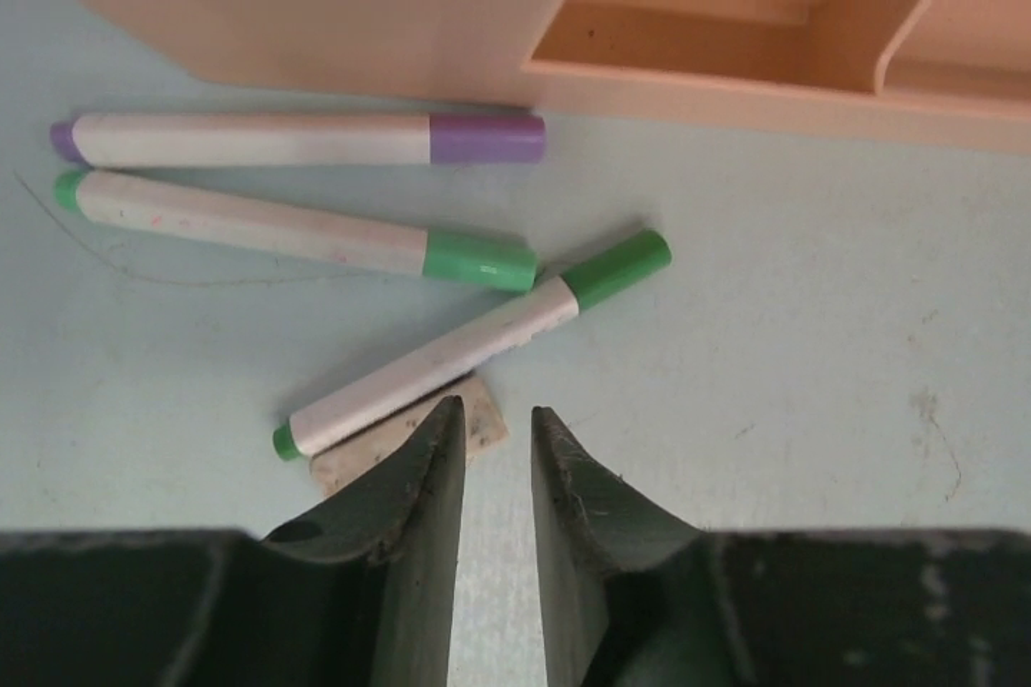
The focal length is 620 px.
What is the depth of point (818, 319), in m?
0.191
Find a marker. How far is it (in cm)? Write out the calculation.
Position in the image: (355, 407)
Edges: (275, 449), (666, 245)
Size in pixels = √((666 - 275)² + (449 - 245)²) = 441 px
True size ≈ 12.3 cm
Distance from the camera = focal length × true size / size in pixels = 620 × 12.3 / 441 = 17.3 cm
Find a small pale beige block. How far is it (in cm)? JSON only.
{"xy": [338, 465], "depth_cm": 17.1}
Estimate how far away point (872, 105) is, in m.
0.138
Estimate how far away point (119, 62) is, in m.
0.155
